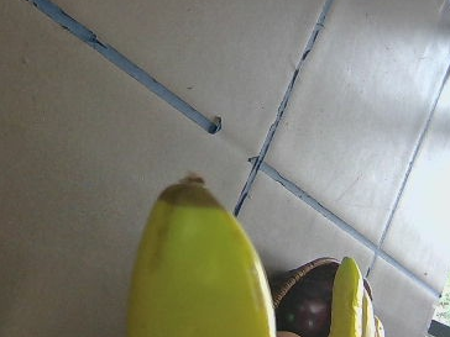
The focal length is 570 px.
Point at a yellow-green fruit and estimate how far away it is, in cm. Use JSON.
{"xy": [199, 321], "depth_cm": 13.8}
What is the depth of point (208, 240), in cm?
14.8
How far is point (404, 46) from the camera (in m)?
0.824
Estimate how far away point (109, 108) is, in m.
0.465
